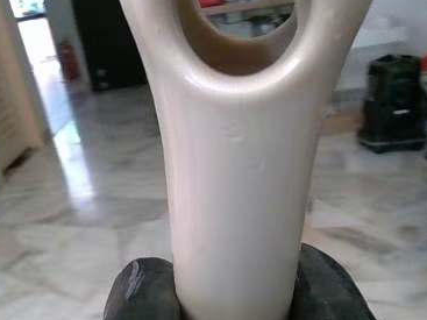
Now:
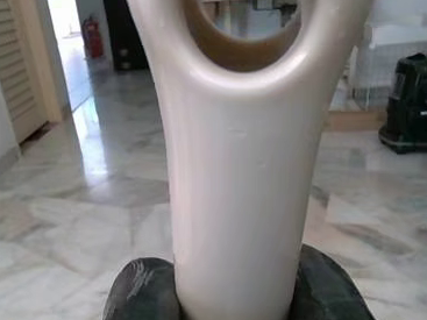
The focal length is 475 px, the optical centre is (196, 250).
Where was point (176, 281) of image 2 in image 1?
on the gripper
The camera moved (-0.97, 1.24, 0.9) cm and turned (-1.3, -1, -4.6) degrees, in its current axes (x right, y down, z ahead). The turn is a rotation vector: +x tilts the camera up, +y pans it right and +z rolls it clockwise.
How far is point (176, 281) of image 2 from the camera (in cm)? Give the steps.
Match in image 1: it moves with the camera, so can't triangulate
Depth by eye ~ 8.3 cm
